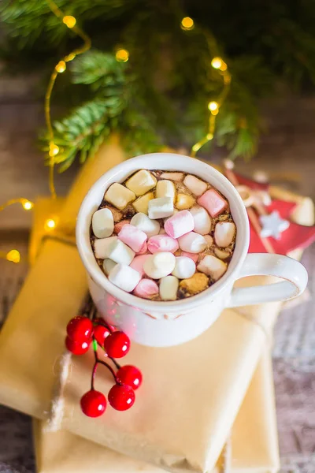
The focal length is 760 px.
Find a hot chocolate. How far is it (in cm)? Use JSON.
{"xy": [163, 234], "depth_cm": 39.6}
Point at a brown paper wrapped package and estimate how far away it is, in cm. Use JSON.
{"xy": [108, 461], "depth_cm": 46.8}
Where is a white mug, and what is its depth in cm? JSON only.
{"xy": [201, 304], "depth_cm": 37.7}
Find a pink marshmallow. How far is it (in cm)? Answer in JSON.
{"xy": [162, 243], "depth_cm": 38.9}
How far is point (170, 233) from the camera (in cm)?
39.1
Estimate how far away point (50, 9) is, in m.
0.52
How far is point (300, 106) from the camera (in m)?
0.65
